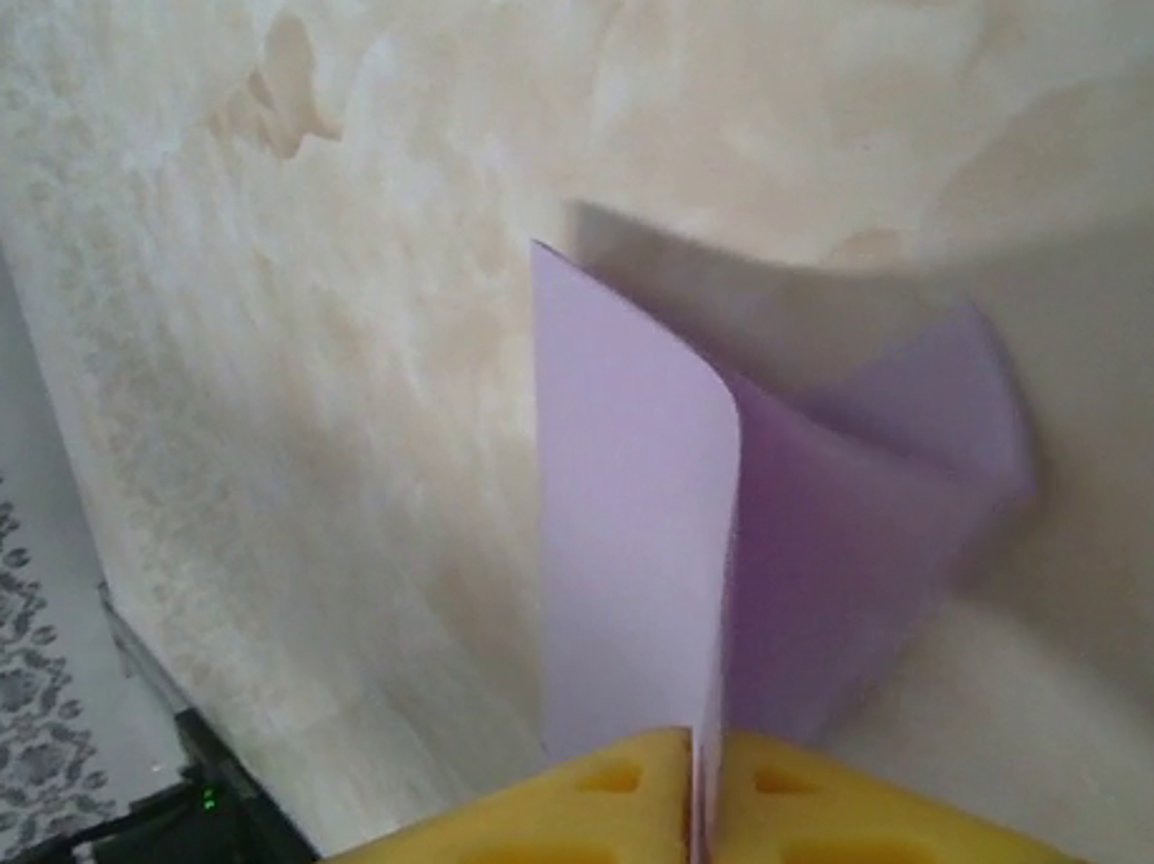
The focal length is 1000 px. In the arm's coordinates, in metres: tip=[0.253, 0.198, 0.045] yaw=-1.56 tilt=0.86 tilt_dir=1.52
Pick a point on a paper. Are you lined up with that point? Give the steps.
Paper: at (747, 545)
Going straight down, the gripper lands at: (925, 634)
Gap right in the picture: about -0.028 m
Gap up in the picture: about -0.001 m
Picture right, in the arm's axes = (cos(yaw), sin(yaw)) = (cos(-1.56), sin(-1.56)) = (0.011, -1.000)
Picture up, in the arm's axes = (-sin(yaw), cos(yaw)) = (1.000, 0.011)
Move = gap right * picture right + gap up * picture up = -0.028 * (0.011, -1.000) + (-0.001) * (1.000, 0.011) = (-0.001, 0.028) m
Goal = tip + move = (0.253, 0.198) + (-0.001, 0.028) = (0.252, 0.226) m
Length of the move = sqrt((-0.001)^2 + 0.028^2) = 0.028 m
Lined up (within 0.02 m)? 0.028 >= 0.02, so no
